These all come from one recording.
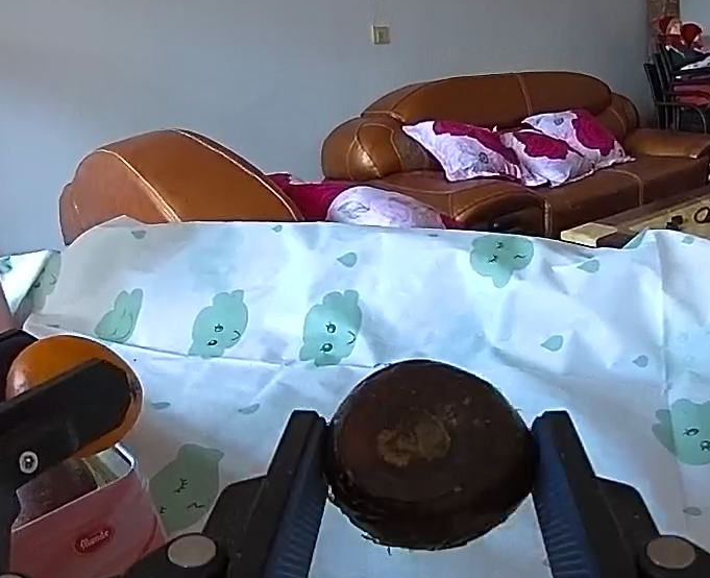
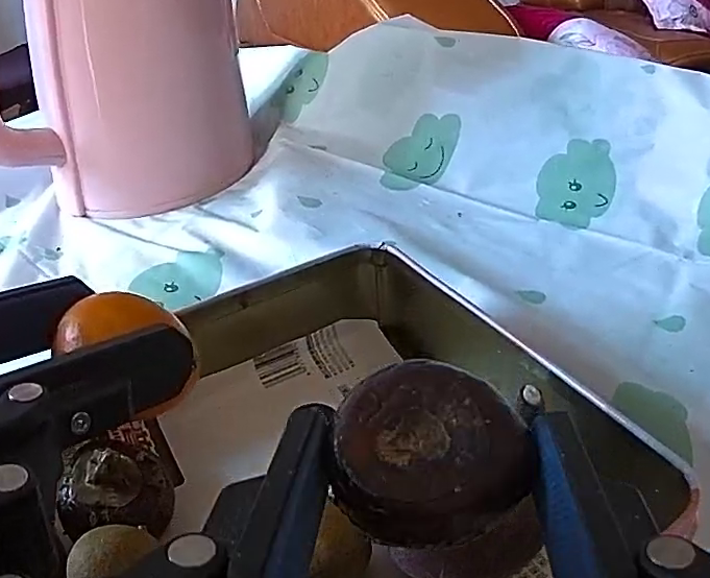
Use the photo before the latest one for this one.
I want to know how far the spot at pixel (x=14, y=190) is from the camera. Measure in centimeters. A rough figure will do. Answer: About 223 centimeters
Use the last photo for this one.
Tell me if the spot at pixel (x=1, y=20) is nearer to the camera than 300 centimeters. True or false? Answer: True
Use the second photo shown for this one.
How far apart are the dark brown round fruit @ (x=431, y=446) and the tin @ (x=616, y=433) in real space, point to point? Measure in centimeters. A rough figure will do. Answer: About 7 centimeters
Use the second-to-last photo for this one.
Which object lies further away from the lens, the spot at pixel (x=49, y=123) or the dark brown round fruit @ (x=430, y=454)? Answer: The spot at pixel (x=49, y=123)
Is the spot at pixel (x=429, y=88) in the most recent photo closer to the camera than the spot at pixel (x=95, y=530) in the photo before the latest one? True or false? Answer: False
